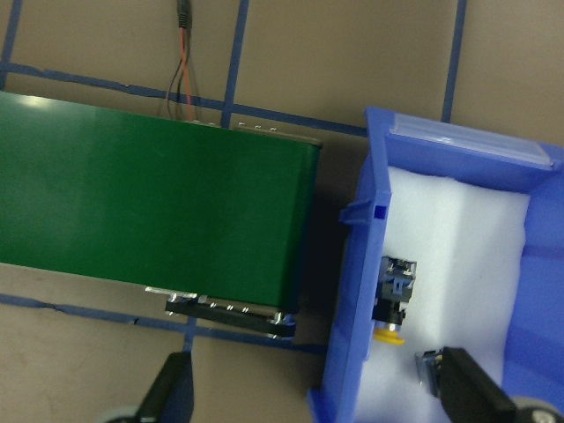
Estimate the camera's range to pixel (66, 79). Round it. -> Looks like 17 in.
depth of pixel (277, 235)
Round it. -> Its depth is about 14 in.
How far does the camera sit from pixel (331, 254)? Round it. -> About 17 in from the camera.
